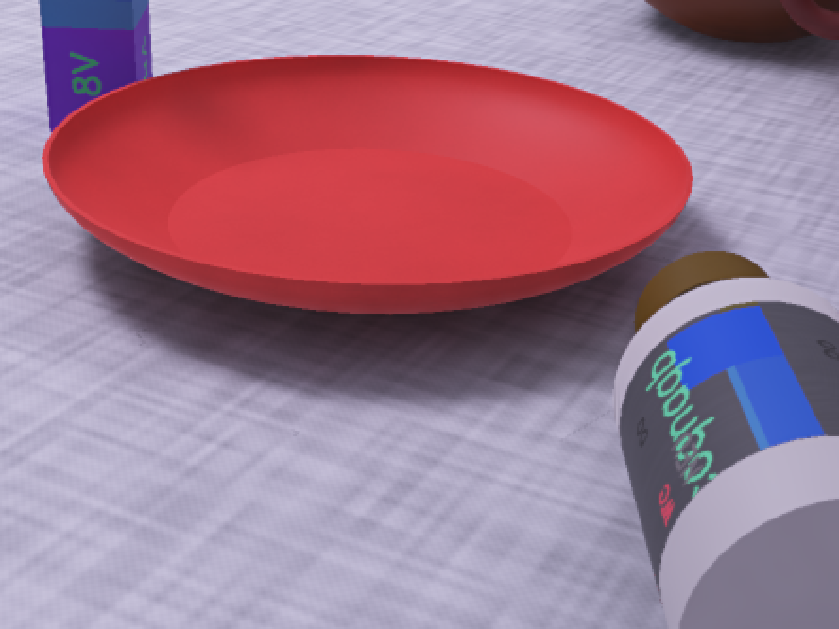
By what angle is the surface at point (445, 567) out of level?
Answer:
0°
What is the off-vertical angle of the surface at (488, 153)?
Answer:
67°
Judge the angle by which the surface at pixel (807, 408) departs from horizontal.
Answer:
8°
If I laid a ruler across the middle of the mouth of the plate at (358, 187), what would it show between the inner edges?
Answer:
6.5 inches
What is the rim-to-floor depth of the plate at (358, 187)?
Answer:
0.8 inches
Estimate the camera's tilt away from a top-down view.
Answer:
63°
